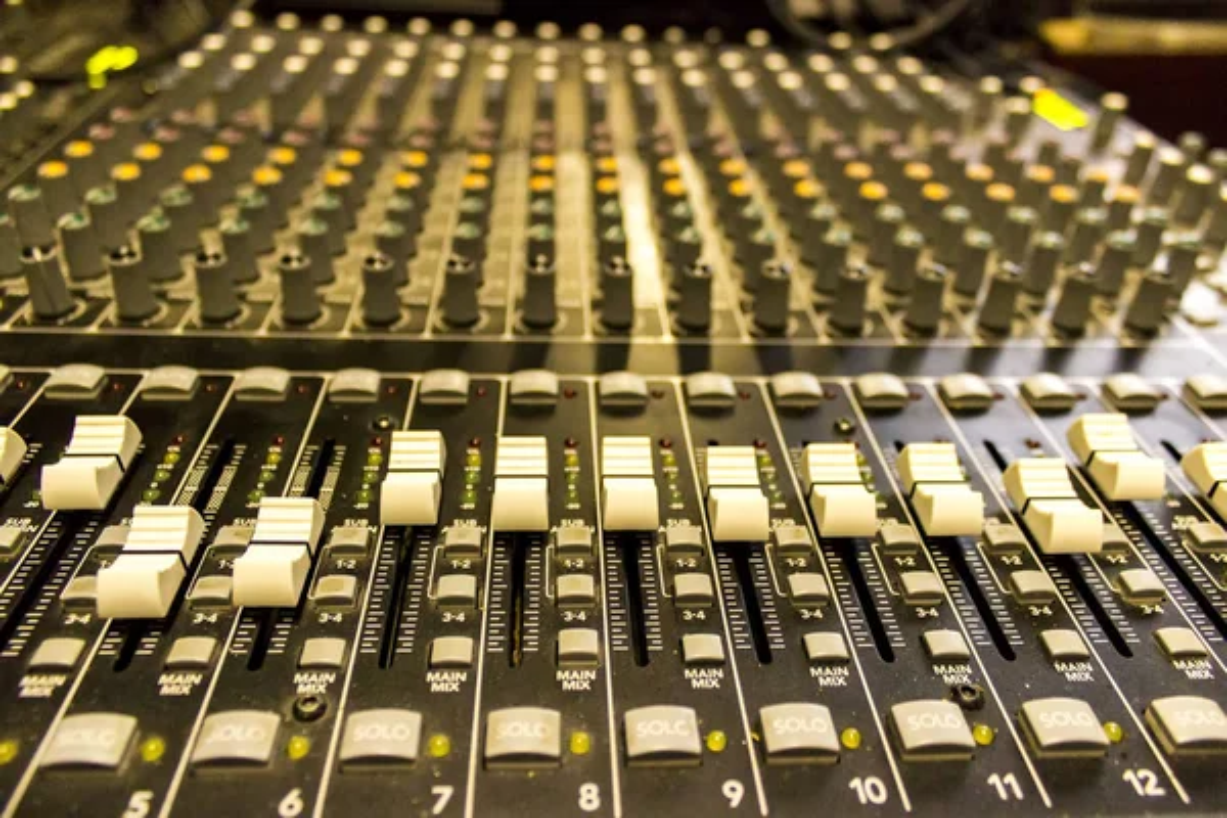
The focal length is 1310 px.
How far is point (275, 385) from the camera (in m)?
0.229
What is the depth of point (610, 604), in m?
0.192
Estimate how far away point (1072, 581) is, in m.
0.200
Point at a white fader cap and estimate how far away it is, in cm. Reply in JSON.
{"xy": [150, 563], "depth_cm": 18.4}
